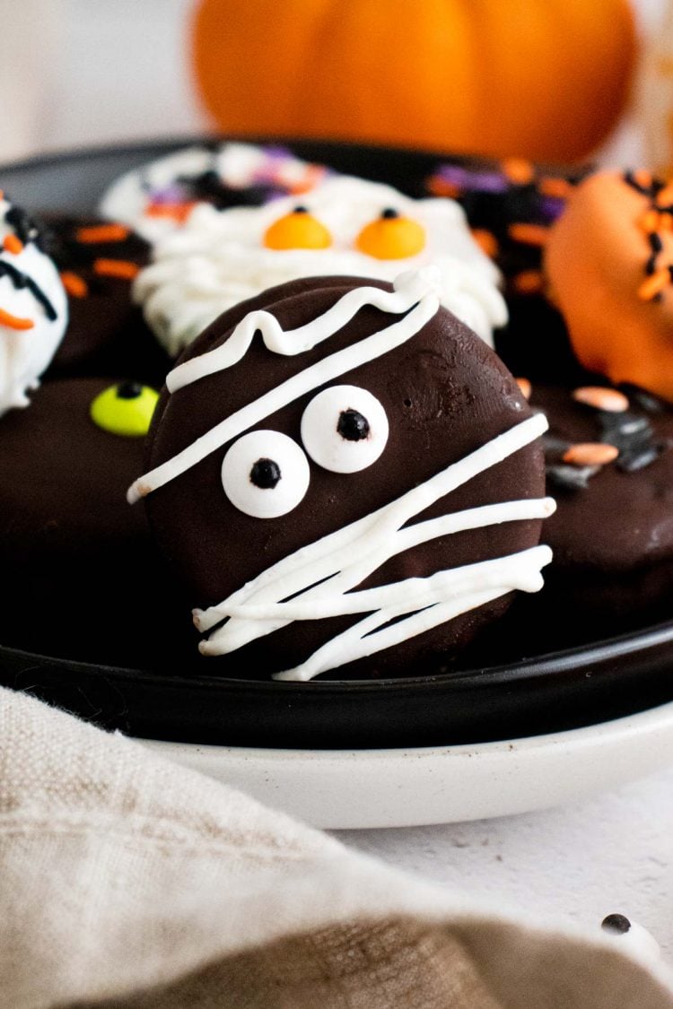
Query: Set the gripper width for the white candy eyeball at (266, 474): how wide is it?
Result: About 1.1 centimetres.
